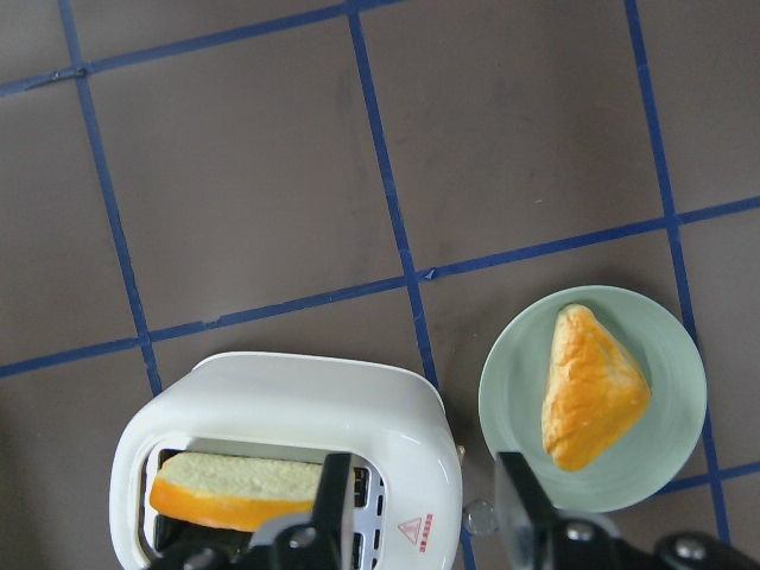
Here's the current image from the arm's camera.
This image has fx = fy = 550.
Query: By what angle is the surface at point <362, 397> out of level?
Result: 89 deg
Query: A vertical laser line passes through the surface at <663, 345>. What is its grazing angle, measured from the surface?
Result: 68 deg
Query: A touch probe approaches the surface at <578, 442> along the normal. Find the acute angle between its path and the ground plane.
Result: 73 deg
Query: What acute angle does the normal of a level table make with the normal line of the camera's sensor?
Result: 5 deg
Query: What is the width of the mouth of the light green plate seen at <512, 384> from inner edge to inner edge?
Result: 0.193 m
